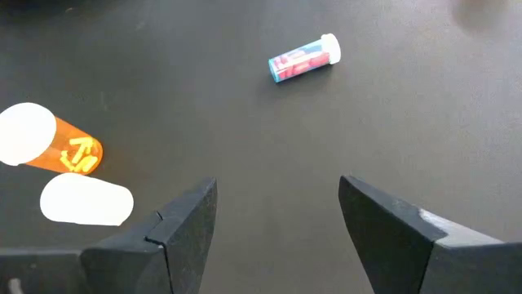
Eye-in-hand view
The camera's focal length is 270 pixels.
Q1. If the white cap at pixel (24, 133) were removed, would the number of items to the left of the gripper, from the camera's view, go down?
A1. yes

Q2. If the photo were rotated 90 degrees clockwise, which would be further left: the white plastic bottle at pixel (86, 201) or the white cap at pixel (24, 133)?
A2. the white plastic bottle

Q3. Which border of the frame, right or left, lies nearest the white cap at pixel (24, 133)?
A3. left

